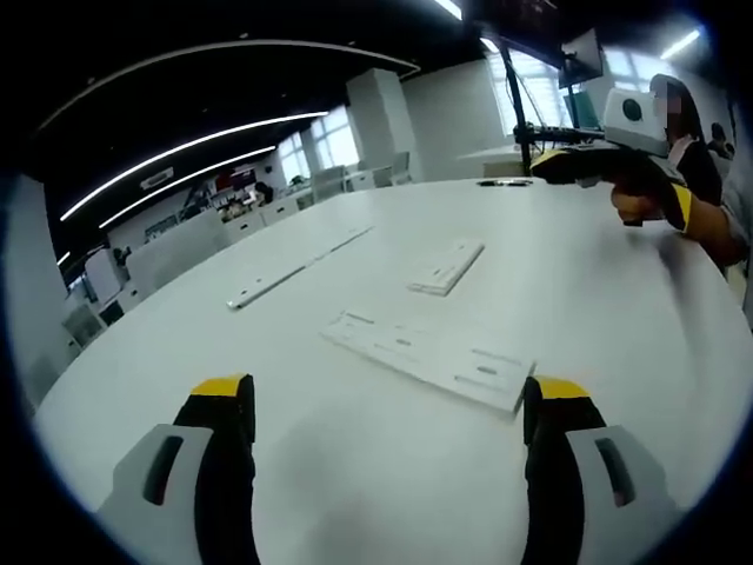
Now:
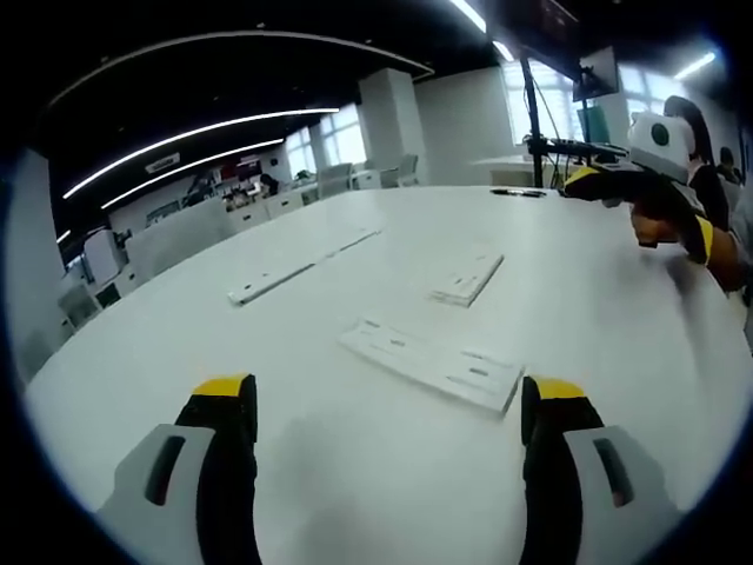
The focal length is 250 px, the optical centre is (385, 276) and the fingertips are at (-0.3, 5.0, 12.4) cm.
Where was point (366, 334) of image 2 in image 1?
[353, 328]
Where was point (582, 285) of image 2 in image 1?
[562, 268]
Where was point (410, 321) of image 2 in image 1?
[390, 313]
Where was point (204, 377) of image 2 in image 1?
[202, 378]
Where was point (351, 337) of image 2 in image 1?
[337, 331]
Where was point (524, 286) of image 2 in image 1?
[502, 273]
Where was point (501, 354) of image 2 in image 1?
[482, 343]
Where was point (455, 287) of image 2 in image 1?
[433, 278]
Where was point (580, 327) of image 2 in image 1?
[560, 310]
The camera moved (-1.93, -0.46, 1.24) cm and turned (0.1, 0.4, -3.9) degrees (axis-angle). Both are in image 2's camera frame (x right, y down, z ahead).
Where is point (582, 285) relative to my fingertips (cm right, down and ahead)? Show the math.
Same point in image 1: (562, 268)
Lens distortion: too large to triangulate
Depth by eye ~ 19.0 cm
Right of the camera ~ 19.5 cm
Down from the camera ~ 0.8 cm
Offset = (right, down, depth) - fingertips = (19.5, 0.8, 19.0) - (-0.3, 5.0, 12.4) = (19.8, -4.2, 6.6) cm
Between the fingers? no
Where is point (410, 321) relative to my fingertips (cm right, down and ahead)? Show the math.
Same point in image 1: (390, 313)
Lens distortion: small
Corrected for the turn = (390, 313) rotated by (-0.1, -0.4, 3.9) degrees = (386, 314)
Disparity in x = 386 - 410 = -24 px
Pixels from centre = 386 - 385 = 1 px
Depth = (focal length * move right - pixels from centre * move ahead) / disparity = (250 * (-1.93) - 1 * 1.24) / (-24) = (-482.5 - 1.24) / (-24) = -483.74 / (-24) = 20.2 cm
Right of the camera = (x - centre x) * depth / focal length = (410 - 385) * 20.2 / 250 = 2.0 cm
Down from the camera = (y - centre y) * depth / focal length = (321 - 276) * 20.2 / 250 = 3.6 cm
Offset = (right, down, depth) - fingertips = (2.0, 3.6, 20.2) - (-0.3, 5.0, 12.4) = (2.3, -1.4, 7.8) cm
Between the fingers? no
